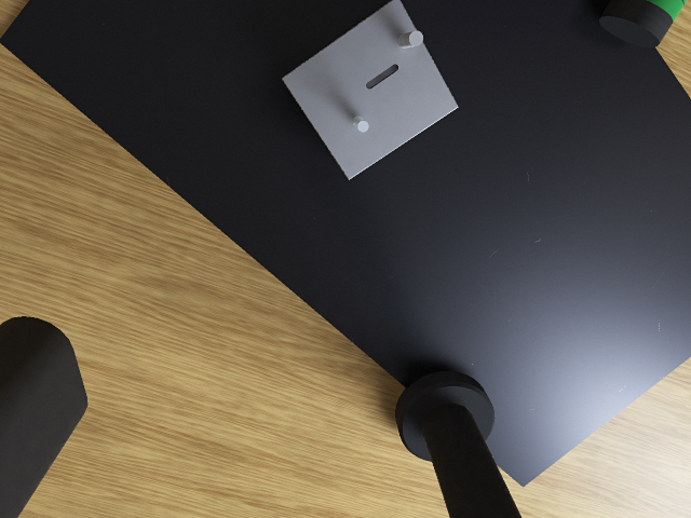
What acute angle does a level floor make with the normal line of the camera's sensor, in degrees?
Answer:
69
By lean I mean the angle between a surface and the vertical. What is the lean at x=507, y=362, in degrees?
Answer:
90
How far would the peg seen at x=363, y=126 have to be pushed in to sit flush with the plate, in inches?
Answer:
1.3
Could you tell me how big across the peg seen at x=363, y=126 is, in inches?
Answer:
0.3
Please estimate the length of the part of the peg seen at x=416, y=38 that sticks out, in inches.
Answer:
1.5
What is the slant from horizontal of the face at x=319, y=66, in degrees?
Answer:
0
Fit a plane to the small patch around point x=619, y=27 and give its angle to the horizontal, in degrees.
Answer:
90
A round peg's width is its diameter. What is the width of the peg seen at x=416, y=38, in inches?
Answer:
0.3
